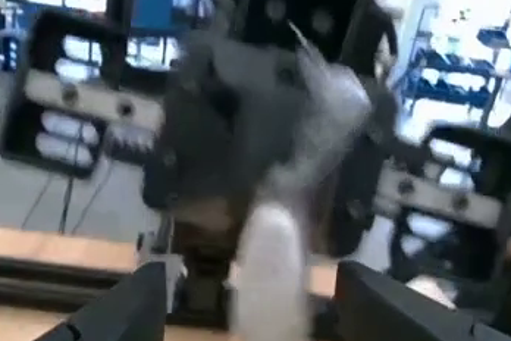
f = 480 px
What left/right and up/down correction puts the wrapped brush at column 267, row 256 dead ahead of the jaws (cm)? Just the number. Positive means right and up.
=> [0.2, 1.2]
